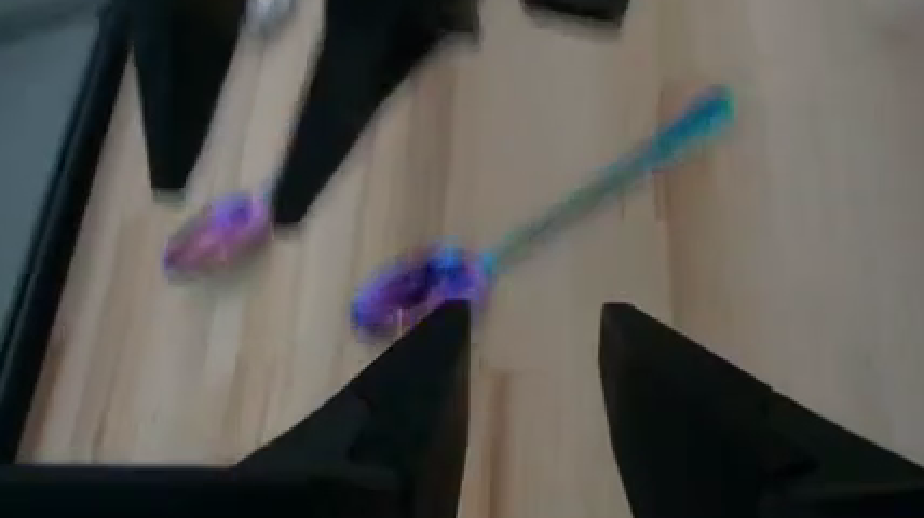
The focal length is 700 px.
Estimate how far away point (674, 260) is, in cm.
31.1
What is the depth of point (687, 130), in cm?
33.1
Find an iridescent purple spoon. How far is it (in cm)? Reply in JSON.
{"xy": [443, 275], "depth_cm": 34.0}
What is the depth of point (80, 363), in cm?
42.6
